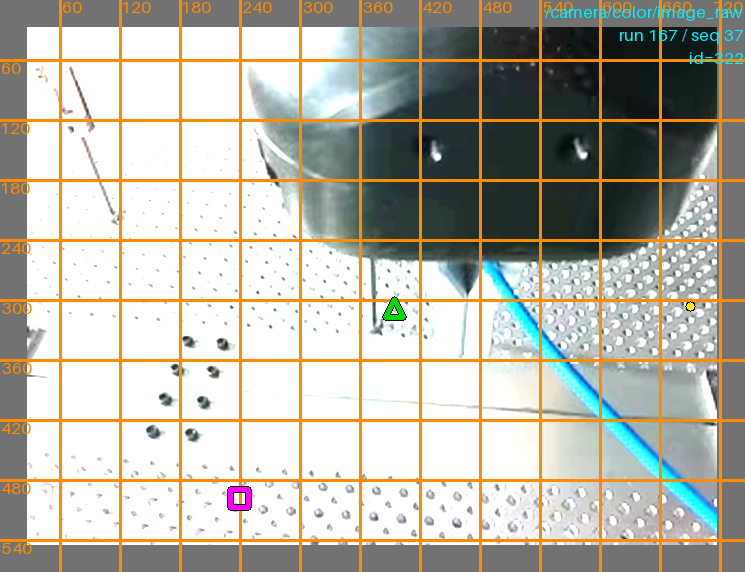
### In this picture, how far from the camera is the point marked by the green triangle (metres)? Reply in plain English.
Roughly 0.607 meters from the viewpoint.

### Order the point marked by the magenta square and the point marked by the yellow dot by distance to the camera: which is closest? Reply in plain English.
The point marked by the magenta square is closer.

